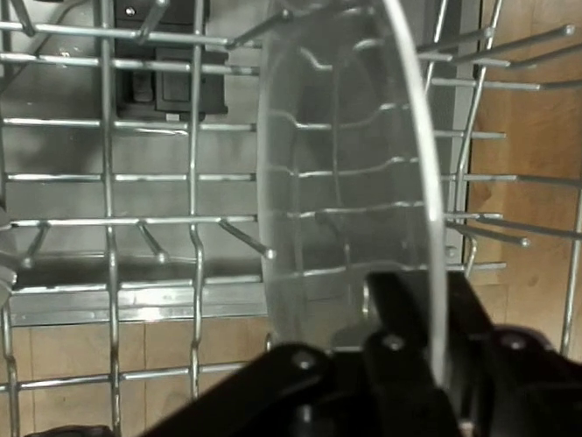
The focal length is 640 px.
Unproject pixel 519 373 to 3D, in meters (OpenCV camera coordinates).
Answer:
(0.042, 0.029, 0.116)

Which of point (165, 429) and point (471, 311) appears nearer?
point (165, 429)

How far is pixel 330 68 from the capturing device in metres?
0.23

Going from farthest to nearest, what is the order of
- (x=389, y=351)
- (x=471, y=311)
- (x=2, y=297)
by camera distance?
(x=2, y=297), (x=471, y=311), (x=389, y=351)

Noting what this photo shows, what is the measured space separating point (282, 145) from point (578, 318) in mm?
1060

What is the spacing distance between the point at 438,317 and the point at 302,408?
4.6 cm

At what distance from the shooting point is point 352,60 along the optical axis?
21.8 centimetres

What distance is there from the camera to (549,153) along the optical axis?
1.09 m

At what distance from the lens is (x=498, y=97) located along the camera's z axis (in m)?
1.05

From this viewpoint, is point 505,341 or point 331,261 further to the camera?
point 331,261

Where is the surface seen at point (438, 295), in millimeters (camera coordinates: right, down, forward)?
(34, 18, 146)

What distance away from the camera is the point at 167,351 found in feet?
3.08

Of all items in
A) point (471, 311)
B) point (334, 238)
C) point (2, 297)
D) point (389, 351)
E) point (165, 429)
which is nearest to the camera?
point (165, 429)

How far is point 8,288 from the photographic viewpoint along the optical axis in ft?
0.93

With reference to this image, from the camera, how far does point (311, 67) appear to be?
0.24 m

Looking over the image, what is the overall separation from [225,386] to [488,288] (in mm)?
1061

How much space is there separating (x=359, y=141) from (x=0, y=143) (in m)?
0.17

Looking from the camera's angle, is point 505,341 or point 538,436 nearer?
point 538,436

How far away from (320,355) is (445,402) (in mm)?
29

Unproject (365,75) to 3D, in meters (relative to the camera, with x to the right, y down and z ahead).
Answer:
(0.025, -0.047, 0.213)

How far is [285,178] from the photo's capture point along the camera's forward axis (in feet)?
0.88

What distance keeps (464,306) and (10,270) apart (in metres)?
0.21

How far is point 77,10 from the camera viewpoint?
329 mm
